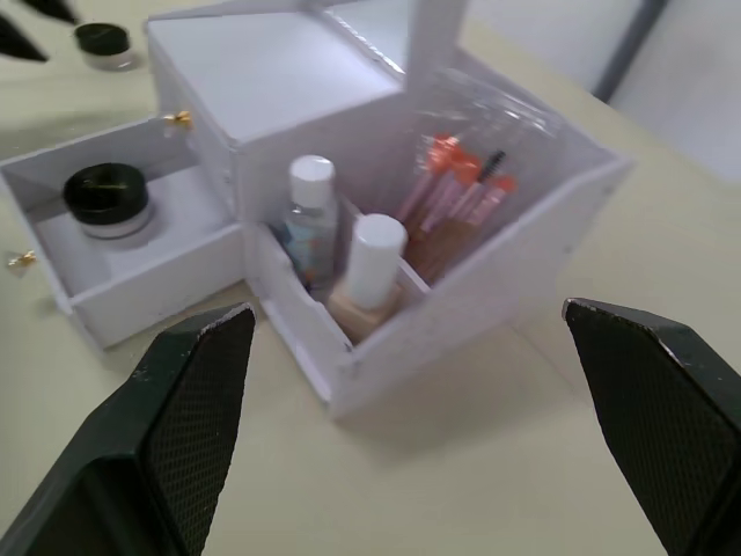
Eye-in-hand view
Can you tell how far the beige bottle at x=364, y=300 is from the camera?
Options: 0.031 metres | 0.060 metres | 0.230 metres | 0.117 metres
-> 0.230 metres
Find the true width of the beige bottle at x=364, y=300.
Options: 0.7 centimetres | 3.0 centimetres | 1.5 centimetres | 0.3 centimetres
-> 3.0 centimetres
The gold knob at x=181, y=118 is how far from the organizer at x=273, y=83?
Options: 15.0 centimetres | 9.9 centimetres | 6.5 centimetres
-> 6.5 centimetres
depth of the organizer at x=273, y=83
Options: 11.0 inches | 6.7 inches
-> 11.0 inches
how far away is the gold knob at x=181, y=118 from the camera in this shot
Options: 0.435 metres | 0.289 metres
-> 0.289 metres
